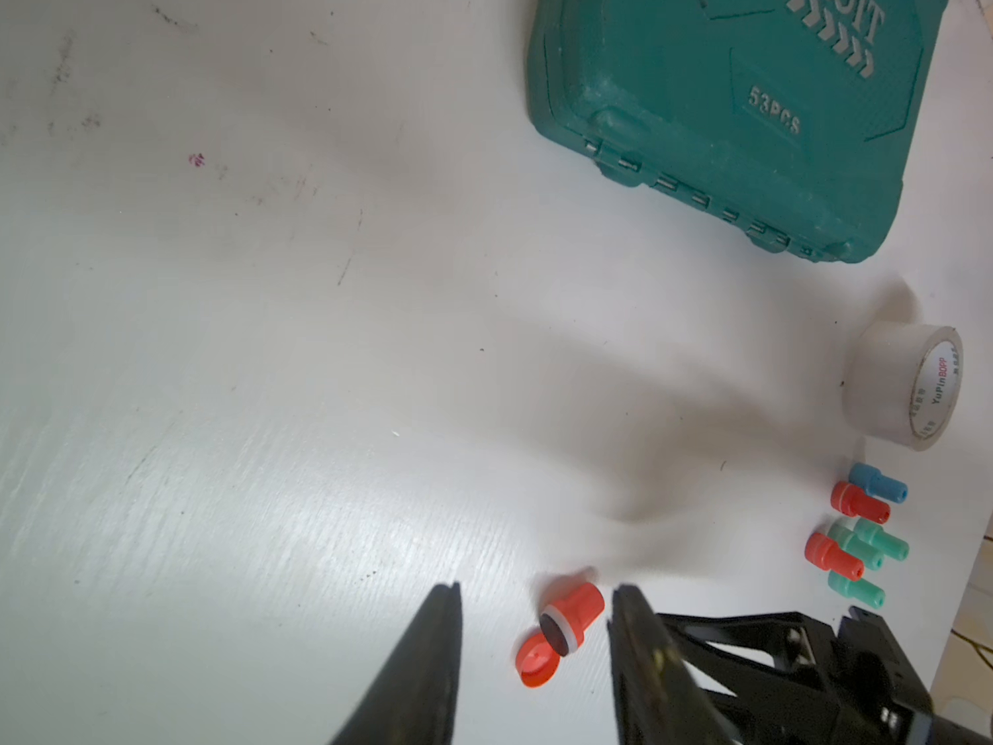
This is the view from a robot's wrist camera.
The distance from the fingertips to the stamp at (574, 611) is 7.3 inches.
To be level with the green tool case at (728, 98), the gripper must still advance 6.4 inches.
The tape roll at (905, 389) appears at a camera distance of 13.5 inches.
